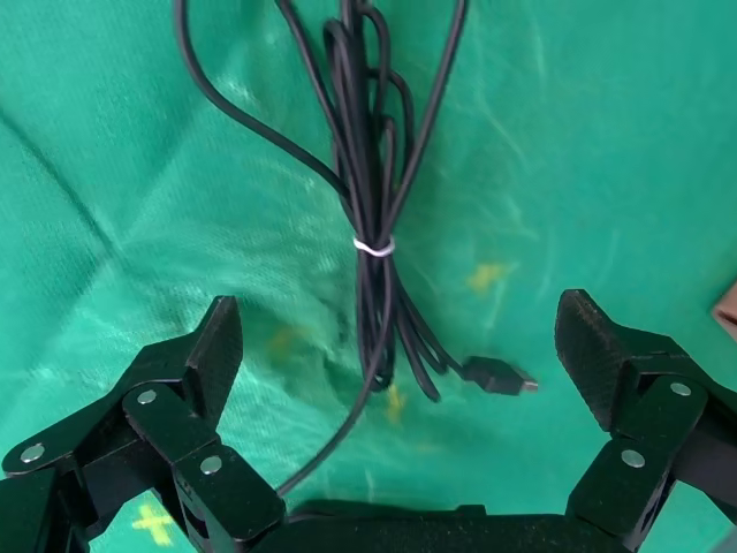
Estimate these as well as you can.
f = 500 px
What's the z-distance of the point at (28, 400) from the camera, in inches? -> 5.5 inches
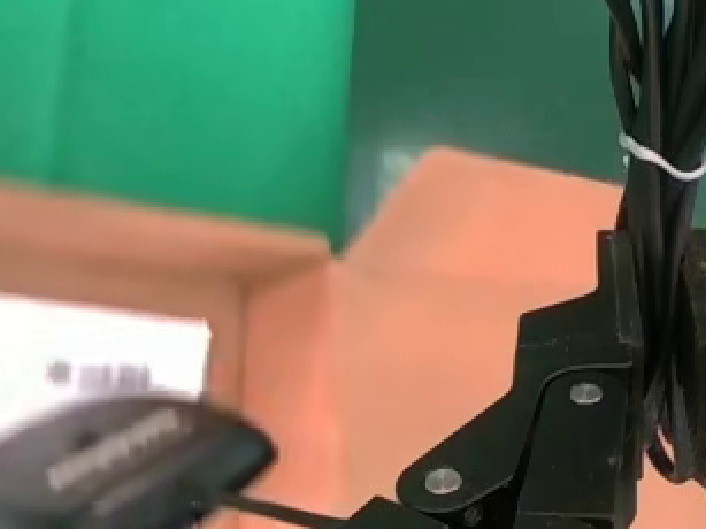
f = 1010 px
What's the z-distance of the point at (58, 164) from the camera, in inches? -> 14.2 inches
